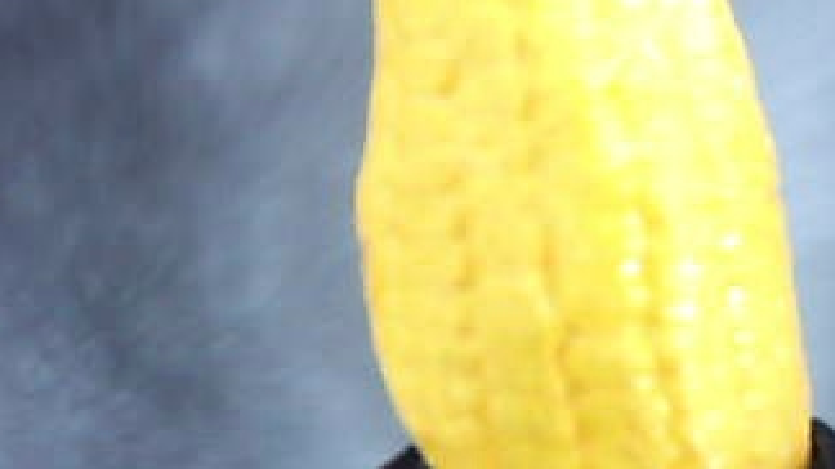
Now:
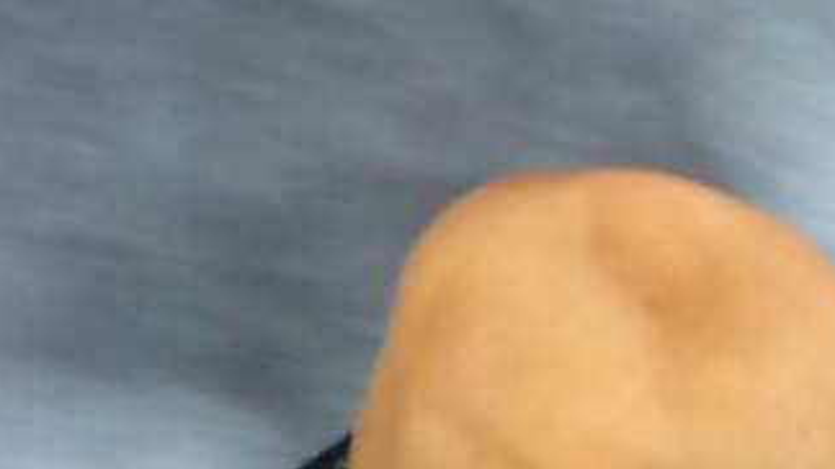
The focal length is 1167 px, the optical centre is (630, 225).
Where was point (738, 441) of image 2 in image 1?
out of view
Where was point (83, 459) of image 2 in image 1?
out of view
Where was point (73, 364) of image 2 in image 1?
out of view
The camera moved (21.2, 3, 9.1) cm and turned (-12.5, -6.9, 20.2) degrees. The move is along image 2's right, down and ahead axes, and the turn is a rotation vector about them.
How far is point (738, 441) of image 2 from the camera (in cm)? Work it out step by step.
Same point in image 1: out of view, so can't triangulate
Depth ≈ 9.1 cm
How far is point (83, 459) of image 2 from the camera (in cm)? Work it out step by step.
Same point in image 1: out of view, so can't triangulate
Depth ≈ 14.3 cm
